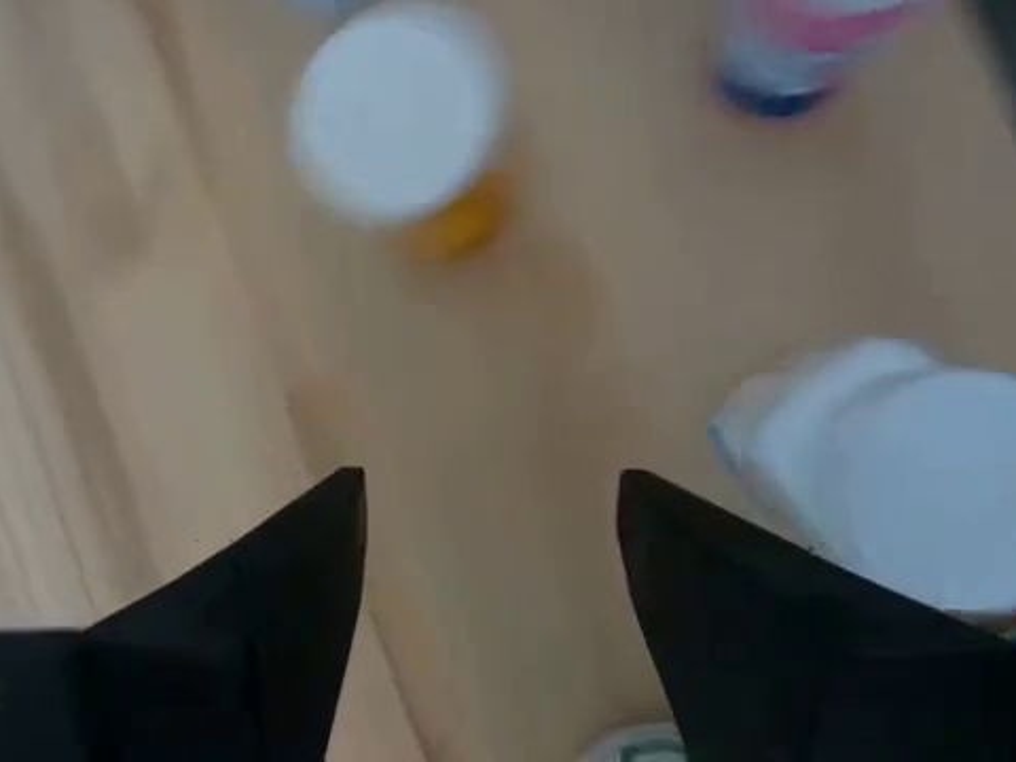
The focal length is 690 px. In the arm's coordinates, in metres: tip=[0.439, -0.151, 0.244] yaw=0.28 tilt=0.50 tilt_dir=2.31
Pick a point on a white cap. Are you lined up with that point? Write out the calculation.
White cap: pixel (401, 98)
Going straight down, the gripper lands at: (554, 481)
Error right in the image ≈ -0.026 m
Error up in the image ≈ 0.086 m
Image right, in the arm's axes = (cos(yaw), sin(yaw)) = (cos(0.28), sin(0.28)) = (0.961, 0.276)
Image up, in the arm's axes = (-sin(yaw), cos(yaw)) = (-0.276, 0.961)
Move = error right * image right + error up * image up = -0.026 * (0.961, 0.276) + 0.086 * (-0.276, 0.961) = (-0.049, 0.075) m
Target = tip + move = (0.439, -0.151) + (-0.049, 0.075) = (0.390, -0.076) m
Distance to move = sqrt((-0.049)^2 + 0.075^2) = 0.090 m
Lined up (within 0.02 m)? 0.090 >= 0.02, so no
